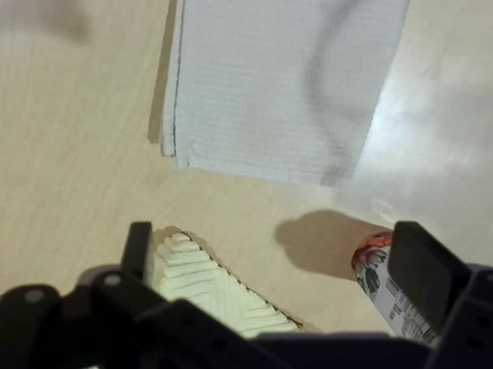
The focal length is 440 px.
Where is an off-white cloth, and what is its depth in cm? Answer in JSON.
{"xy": [280, 80], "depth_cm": 37.7}
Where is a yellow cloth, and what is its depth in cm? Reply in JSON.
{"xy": [218, 288], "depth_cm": 43.3}
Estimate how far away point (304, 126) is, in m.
0.40
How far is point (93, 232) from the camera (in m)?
0.42
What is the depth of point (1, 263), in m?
0.43
